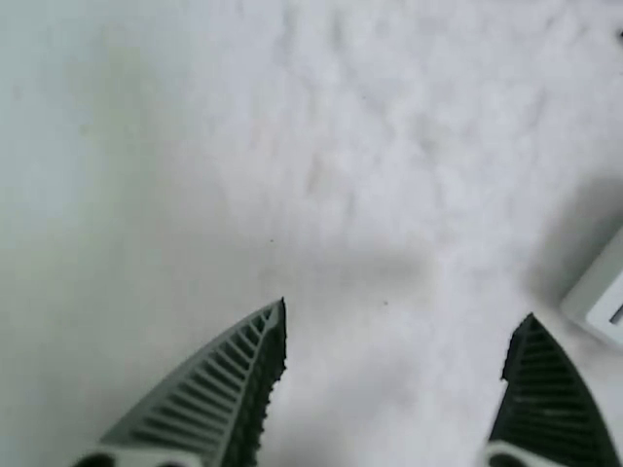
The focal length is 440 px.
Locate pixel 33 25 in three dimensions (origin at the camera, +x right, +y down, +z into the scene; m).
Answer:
(-0.133, -0.099, 0.208)

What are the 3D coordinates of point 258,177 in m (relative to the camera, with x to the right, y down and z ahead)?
(-0.022, -0.022, 0.176)

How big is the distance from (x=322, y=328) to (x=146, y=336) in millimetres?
74

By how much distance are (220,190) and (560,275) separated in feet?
0.423

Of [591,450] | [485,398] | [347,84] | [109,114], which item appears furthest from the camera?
[109,114]

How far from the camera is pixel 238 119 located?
7.09 inches

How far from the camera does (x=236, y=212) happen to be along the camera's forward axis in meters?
0.177

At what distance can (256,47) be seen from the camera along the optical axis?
18.1 centimetres

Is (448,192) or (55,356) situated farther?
(55,356)

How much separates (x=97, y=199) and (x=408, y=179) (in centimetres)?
13.2

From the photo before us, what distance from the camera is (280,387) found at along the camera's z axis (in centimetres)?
16.7

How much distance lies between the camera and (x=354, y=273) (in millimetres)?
164

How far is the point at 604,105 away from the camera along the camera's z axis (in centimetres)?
15.0

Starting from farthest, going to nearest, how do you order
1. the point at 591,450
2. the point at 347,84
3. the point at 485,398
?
the point at 347,84 → the point at 485,398 → the point at 591,450

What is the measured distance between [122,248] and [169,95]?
68 millimetres

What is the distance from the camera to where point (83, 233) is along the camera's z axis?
0.630 feet

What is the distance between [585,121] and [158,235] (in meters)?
0.166

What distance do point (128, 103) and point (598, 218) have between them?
18.8 centimetres

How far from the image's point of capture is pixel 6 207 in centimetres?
20.2

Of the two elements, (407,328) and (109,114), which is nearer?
(407,328)

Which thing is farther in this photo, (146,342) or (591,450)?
(146,342)

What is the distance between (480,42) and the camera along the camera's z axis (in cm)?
16.1

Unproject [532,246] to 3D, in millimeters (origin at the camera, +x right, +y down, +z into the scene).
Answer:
(75, 4, 151)
